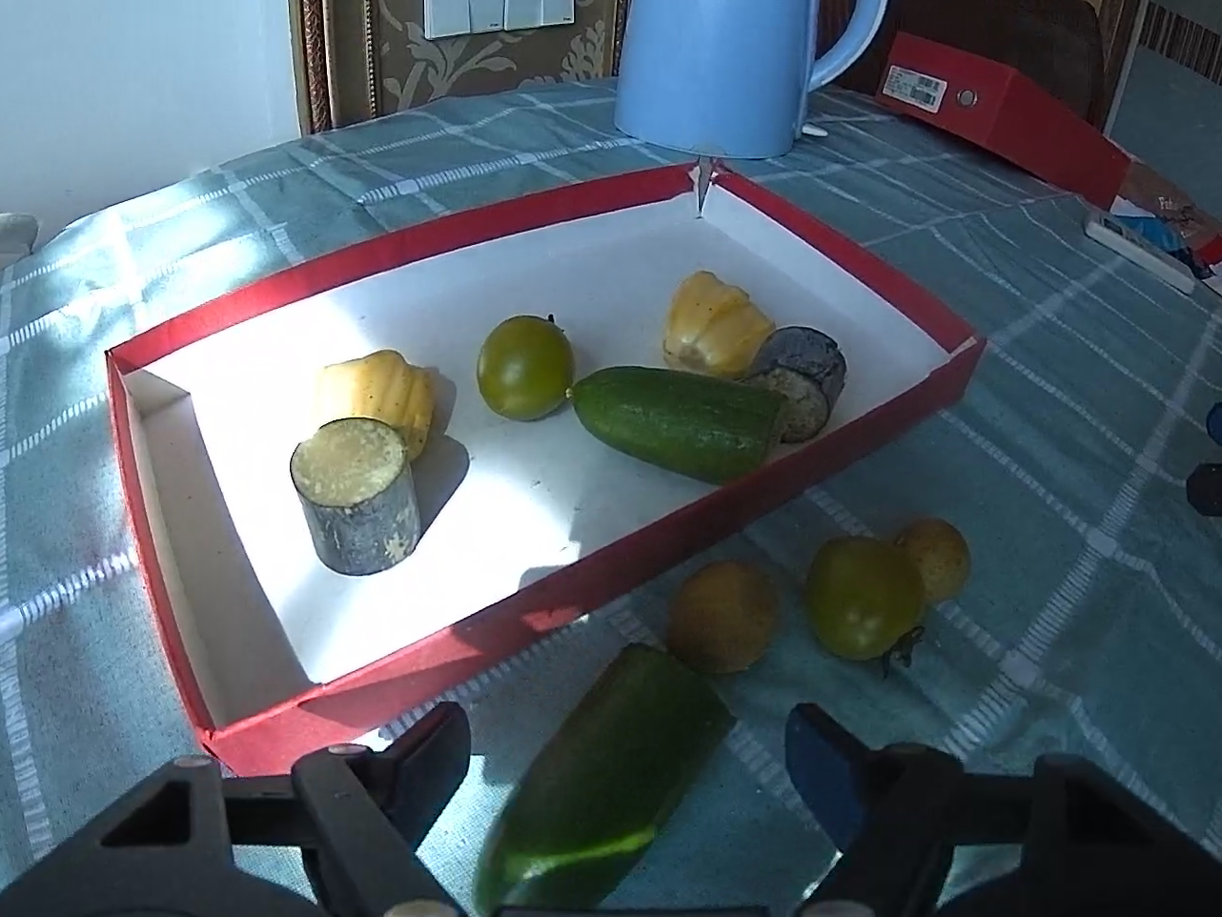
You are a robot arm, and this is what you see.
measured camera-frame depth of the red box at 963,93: 55.7cm
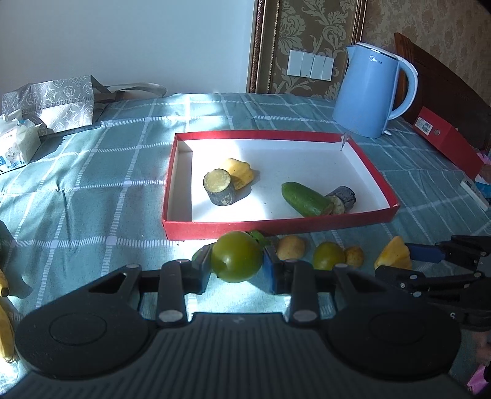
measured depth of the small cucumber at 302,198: 26.9cm
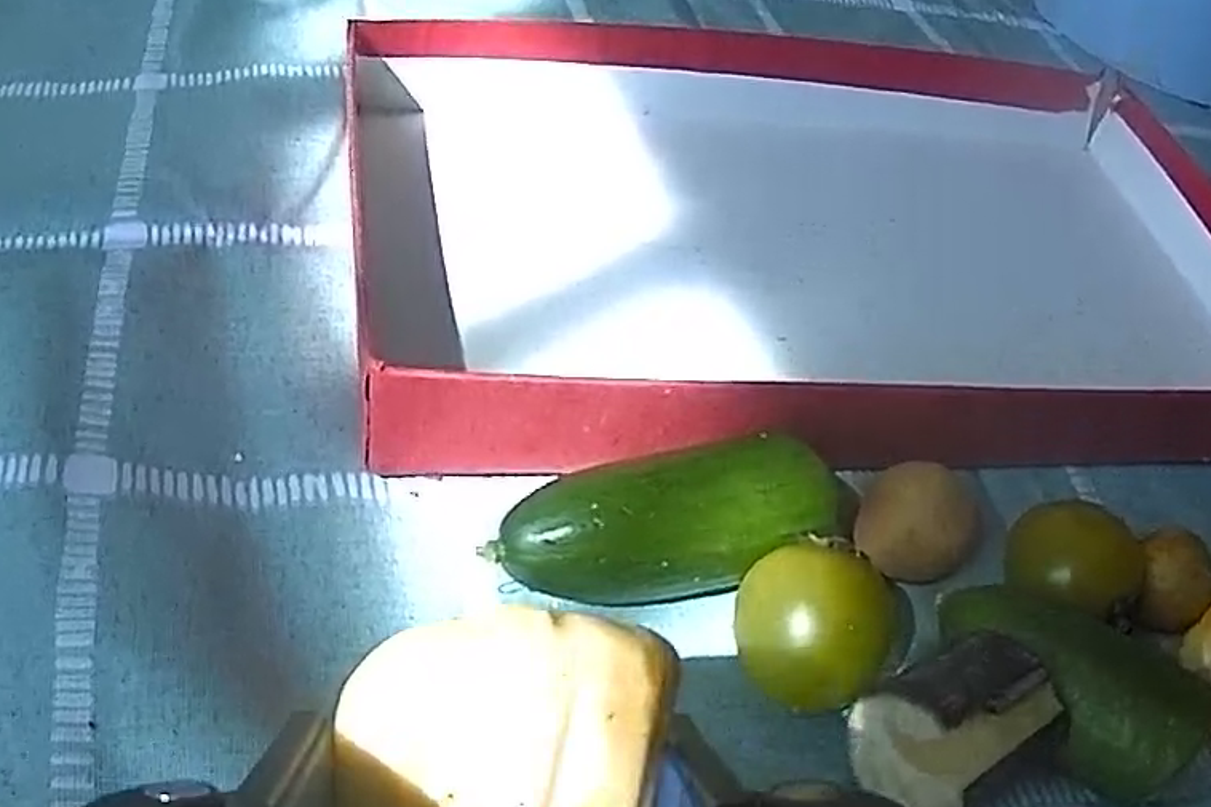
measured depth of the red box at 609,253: 35.8cm
